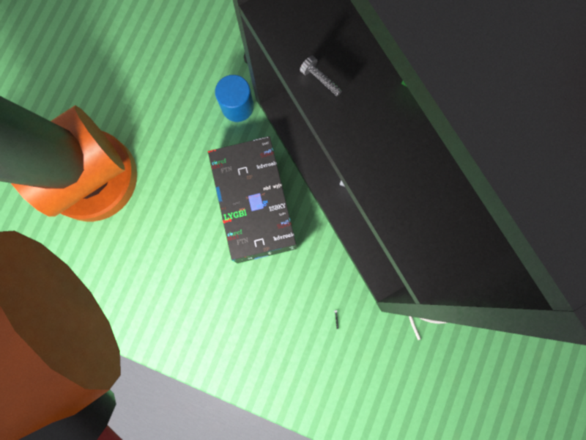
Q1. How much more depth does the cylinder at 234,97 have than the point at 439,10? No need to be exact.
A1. 49 cm, approximately.

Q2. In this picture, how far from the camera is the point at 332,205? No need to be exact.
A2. I'd say 72 cm.

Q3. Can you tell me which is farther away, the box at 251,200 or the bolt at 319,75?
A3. The box lies farther out.

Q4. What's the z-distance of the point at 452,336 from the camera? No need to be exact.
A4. Estimated at 70 cm.

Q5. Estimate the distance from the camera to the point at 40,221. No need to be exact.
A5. Approximately 75 cm.

